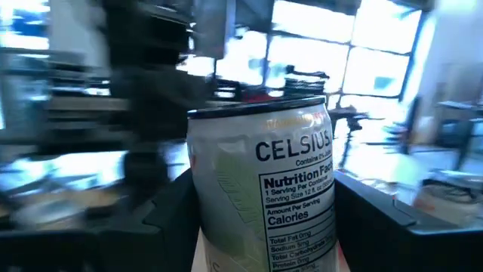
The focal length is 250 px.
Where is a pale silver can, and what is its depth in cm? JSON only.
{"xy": [264, 190], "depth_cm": 7.3}
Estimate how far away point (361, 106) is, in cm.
379.1
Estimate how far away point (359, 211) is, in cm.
7.4
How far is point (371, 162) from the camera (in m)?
3.318
